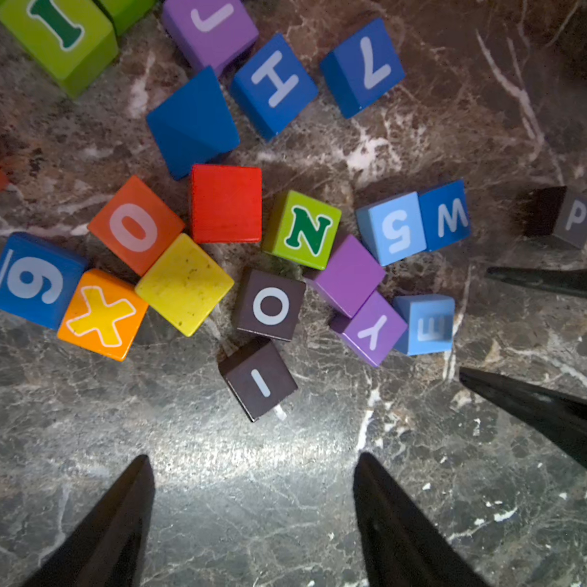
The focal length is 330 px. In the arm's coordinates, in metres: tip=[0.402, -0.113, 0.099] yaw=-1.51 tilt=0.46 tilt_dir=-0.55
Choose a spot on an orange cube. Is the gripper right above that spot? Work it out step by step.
Orange cube: at (138, 227)
Going straight down, the gripper lands at: (210, 371)
Gap right in the picture ≈ -0.032 m
Gap up in the picture ≈ 0.069 m
Picture right, in the arm's axes = (cos(yaw), sin(yaw)) = (cos(-1.51), sin(-1.51)) = (0.061, -0.998)
Picture up, in the arm's axes = (-sin(yaw), cos(yaw)) = (0.998, 0.061)
Move = gap right × picture right + gap up × picture up = -0.032 × (0.061, -0.998) + 0.069 × (0.998, 0.061) = (0.067, 0.036) m
Goal = tip + move = (0.402, -0.113) + (0.067, 0.036) = (0.469, -0.077) m
Length of the move = √(0.067² + 0.036²) = 0.076 m
Lined up (within 0.02 m)? 0.076 ≥ 0.02, so no
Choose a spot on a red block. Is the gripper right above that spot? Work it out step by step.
Red block: at (226, 188)
Going straight down, the gripper lands at: (210, 371)
Gap right in the picture ≈ 0.003 m
Gap up in the picture ≈ 0.083 m
Picture right, in the arm's axes = (cos(yaw), sin(yaw)) = (cos(-1.51), sin(-1.51)) = (0.061, -0.998)
Picture up, in the arm's axes = (-sin(yaw), cos(yaw)) = (0.998, 0.061)
Move = gap right × picture right + gap up × picture up = 0.003 × (0.061, -0.998) + 0.083 × (0.998, 0.061) = (0.083, 0.002) m
Goal = tip + move = (0.402, -0.113) + (0.083, 0.002) = (0.485, -0.111) m
Length of the move = √(0.083² + 0.002²) = 0.083 m
Lined up (within 0.02 m)? 0.083 ≥ 0.02, so no
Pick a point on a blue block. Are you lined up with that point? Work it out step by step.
Blue block: at (40, 272)
Going straight down, the gripper lands at: (210, 371)
Gap right in the picture ≈ -0.071 m
Gap up in the picture ≈ 0.051 m
Picture right, in the arm's axes = (cos(yaw), sin(yaw)) = (cos(-1.51), sin(-1.51)) = (0.061, -0.998)
Picture up, in the arm's axes = (-sin(yaw), cos(yaw)) = (0.998, 0.061)
Move = gap right × picture right + gap up × picture up = -0.071 × (0.061, -0.998) + 0.051 × (0.998, 0.061) = (0.047, 0.074) m
Goal = tip + move = (0.402, -0.113) + (0.047, 0.074) = (0.449, -0.039) m
Length of the move = √(0.047² + 0.074²) = 0.088 m
Lined up (within 0.02 m)? 0.088 ≥ 0.02, so no
